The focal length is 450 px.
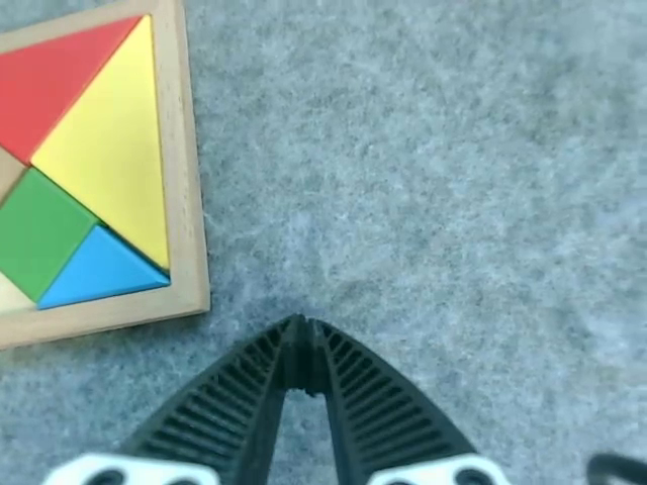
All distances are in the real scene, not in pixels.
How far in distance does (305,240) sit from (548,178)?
8.0 centimetres

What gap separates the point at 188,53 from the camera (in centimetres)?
17.3

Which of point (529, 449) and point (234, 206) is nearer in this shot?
point (529, 449)

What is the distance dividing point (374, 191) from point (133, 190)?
8.0 cm

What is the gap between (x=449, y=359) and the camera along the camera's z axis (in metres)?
0.137

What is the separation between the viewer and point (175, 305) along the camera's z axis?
14.4cm

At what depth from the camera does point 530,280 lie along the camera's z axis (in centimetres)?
13.9

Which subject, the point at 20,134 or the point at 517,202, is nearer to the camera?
the point at 517,202

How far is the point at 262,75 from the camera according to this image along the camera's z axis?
166 mm

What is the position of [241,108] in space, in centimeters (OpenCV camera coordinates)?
(-3.4, -4.9, 16.5)

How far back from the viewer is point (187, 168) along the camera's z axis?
15.3 centimetres

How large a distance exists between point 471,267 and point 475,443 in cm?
5.1

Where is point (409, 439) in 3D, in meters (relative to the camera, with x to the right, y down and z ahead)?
(0.014, 0.037, 0.086)

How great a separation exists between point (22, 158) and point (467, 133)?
15.5 cm

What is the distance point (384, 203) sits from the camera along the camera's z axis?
0.492 ft

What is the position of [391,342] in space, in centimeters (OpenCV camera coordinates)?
(1.7, 3.1, 14.1)

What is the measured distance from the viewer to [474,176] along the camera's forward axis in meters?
0.148

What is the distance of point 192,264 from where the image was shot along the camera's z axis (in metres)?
0.146

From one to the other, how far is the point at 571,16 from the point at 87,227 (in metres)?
0.177

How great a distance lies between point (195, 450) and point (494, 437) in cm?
8.7
